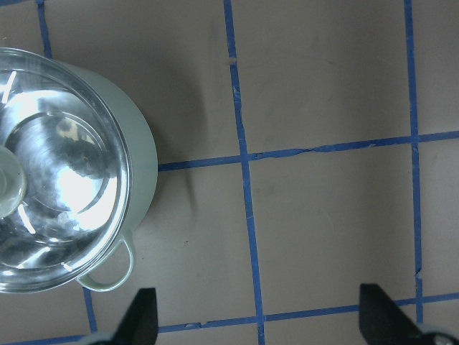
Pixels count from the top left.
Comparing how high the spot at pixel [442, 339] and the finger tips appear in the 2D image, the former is lower.
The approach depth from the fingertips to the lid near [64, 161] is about 25.7 cm.
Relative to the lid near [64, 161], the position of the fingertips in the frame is lower.
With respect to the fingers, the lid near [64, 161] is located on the left.
